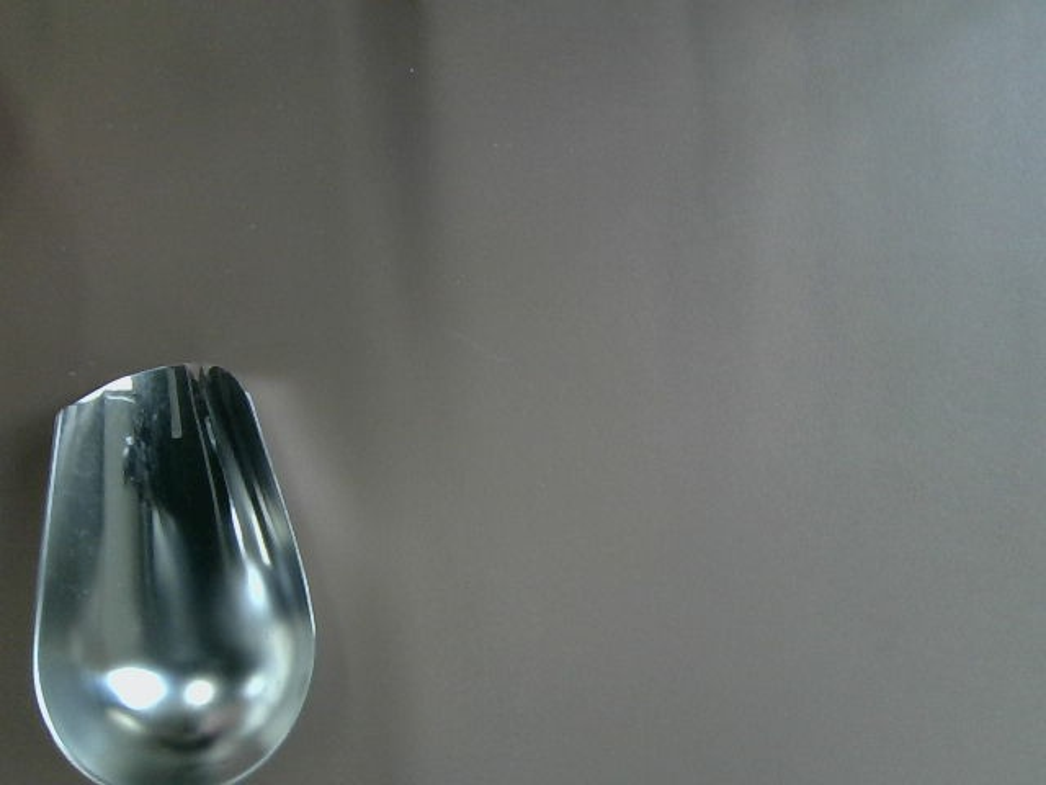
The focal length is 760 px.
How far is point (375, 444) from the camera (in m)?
0.293
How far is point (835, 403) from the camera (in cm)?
29.7
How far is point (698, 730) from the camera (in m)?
0.306
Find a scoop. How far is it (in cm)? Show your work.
Location: (175, 636)
Edges: (40, 574), (303, 574)
Apparent size = 303 - 40 = 263 px
Actual size ~ 8.9 cm
Depth = focal length * actual size / apparent size = 760 * 8.9 / 263 = 25.7 cm
